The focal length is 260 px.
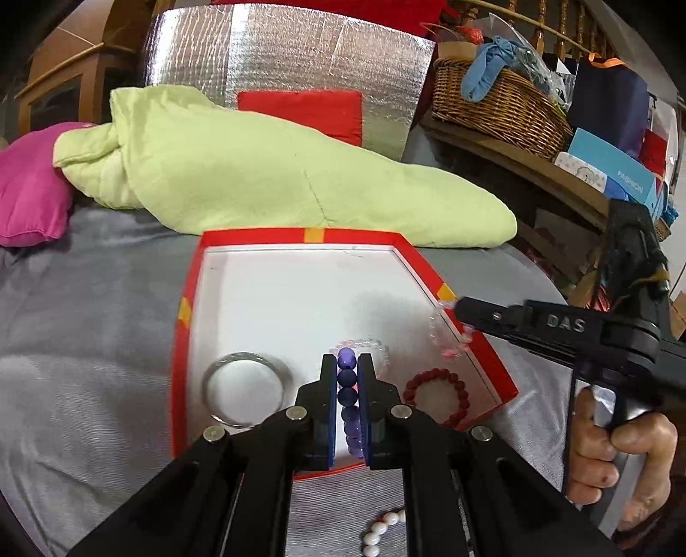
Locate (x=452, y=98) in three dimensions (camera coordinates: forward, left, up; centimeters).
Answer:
(57.0, -32.4, 57.8)

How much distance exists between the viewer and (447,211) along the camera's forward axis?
40.1 centimetres

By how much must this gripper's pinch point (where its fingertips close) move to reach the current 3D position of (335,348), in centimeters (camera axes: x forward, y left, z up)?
(9.2, 0.6, -1.2)

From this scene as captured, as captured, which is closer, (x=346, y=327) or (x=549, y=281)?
(x=346, y=327)

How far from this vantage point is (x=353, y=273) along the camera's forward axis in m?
0.313

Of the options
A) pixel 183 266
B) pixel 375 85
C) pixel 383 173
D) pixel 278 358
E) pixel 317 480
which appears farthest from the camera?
pixel 375 85

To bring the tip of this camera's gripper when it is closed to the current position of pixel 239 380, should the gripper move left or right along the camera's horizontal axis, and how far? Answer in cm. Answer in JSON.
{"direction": "left", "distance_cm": 7.9}

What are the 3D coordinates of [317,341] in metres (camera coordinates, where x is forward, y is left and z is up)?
(0.226, 0.022, -0.041)

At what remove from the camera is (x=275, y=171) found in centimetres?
31.1

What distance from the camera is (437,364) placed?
0.230 m

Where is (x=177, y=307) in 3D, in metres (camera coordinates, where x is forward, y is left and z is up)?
(0.227, 0.165, -0.014)

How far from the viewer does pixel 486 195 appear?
444 mm

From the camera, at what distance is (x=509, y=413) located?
0.199 m

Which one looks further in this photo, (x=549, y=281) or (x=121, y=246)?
(x=549, y=281)

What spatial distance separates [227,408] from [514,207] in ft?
3.465

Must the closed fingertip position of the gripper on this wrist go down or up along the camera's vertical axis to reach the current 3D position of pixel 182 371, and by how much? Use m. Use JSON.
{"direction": "down", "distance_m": 0.023}

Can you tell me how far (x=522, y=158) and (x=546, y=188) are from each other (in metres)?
0.100

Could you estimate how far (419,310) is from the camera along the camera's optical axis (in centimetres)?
28.4

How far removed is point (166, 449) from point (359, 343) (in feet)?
0.598

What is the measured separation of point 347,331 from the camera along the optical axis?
0.794 feet

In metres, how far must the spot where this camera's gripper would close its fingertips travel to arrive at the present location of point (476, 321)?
0.101

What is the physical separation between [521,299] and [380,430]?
0.420 meters

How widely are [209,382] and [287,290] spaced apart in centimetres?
12.6

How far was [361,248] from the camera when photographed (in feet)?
1.175

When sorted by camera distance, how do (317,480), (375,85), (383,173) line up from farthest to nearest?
(375,85), (383,173), (317,480)

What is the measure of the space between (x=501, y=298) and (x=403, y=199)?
219mm
